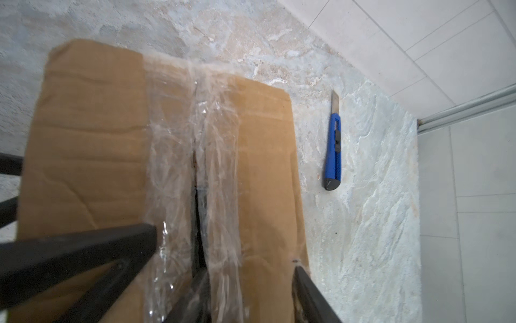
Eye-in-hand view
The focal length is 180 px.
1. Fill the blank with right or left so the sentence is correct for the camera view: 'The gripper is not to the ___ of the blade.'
Right
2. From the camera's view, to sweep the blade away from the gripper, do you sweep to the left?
No
